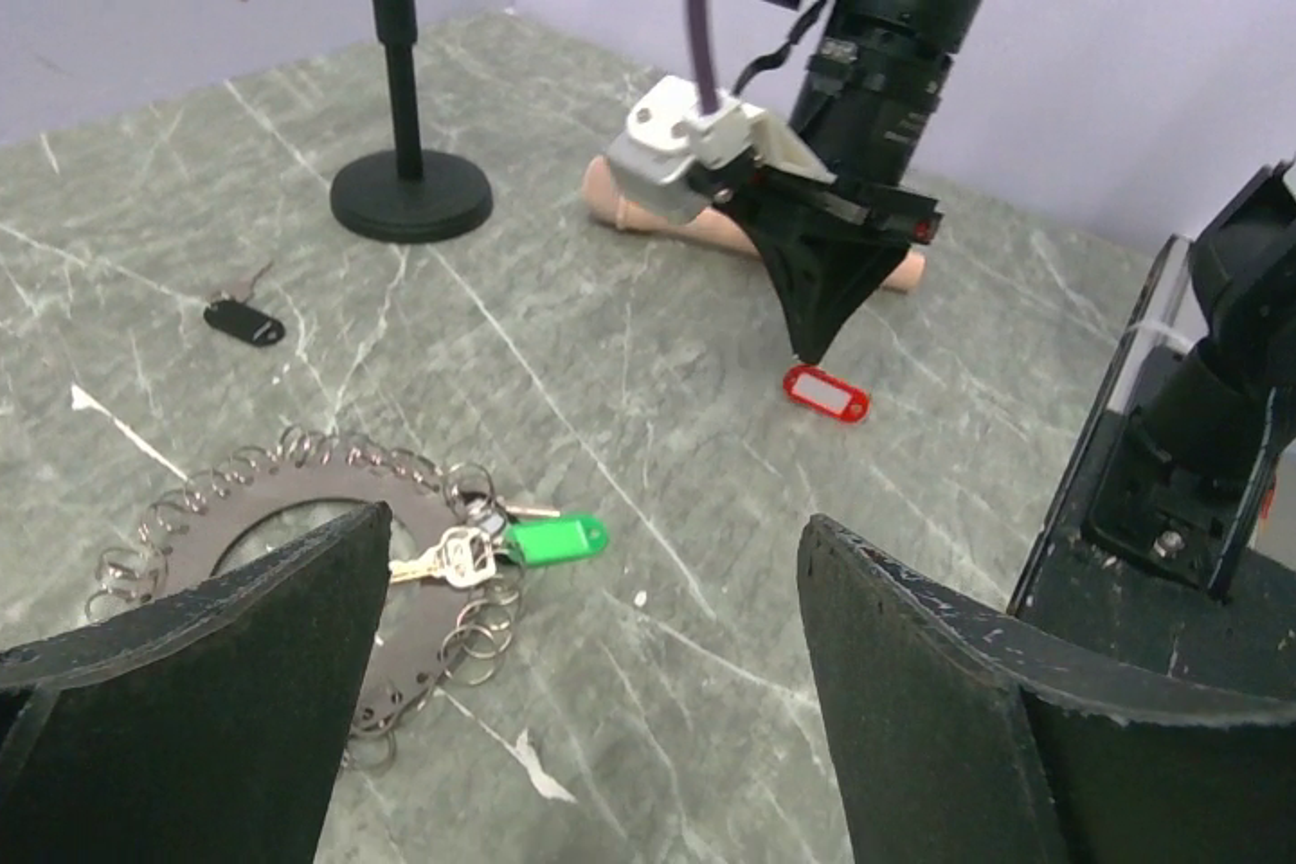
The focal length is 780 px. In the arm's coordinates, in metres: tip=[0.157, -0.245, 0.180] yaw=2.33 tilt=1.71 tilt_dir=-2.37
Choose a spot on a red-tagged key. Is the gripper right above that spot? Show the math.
Red-tagged key: pixel (812, 387)
Spot straight below the gripper: (551, 847)
Offset right in the picture ≈ 0.127 m
Offset up in the picture ≈ 0.239 m
Picture right, in the arm's axes = (cos(yaw), sin(yaw)) = (cos(2.33), sin(2.33)) = (-0.688, 0.725)
Picture up, in the arm's axes = (-sin(yaw), cos(yaw)) = (-0.725, -0.688)
Move = offset right × picture right + offset up × picture up = 0.127 × (-0.688, 0.725) + 0.239 × (-0.725, -0.688) = (-0.261, -0.072) m
Target = tip + move = (0.157, -0.245) + (-0.261, -0.072) = (-0.104, -0.317) m
Length of the move = √((-0.261)² + (-0.072)²) = 0.271 m
Lined up (within 0.02 m)? 0.271 ≥ 0.02, so no
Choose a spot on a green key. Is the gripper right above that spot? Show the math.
Green key: pixel (564, 539)
Spot straight below the gripper: (551, 847)
Offset right in the picture ≈ -0.004 m
Offset up in the picture ≈ 0.127 m
Picture right, in the arm's axes = (cos(yaw), sin(yaw)) = (cos(2.33), sin(2.33)) = (-0.688, 0.725)
Picture up, in the arm's axes = (-sin(yaw), cos(yaw)) = (-0.725, -0.688)
Move = offset right × picture right + offset up × picture up = -0.004 × (-0.688, 0.725) + 0.127 × (-0.725, -0.688) = (-0.089, -0.090) m
Target = tip + move = (0.157, -0.245) + (-0.089, -0.090) = (0.068, -0.335) m
Length of the move = √((-0.089)² + (-0.090)²) = 0.127 m
Lined up (within 0.02 m)? 0.127 ≥ 0.02, so no
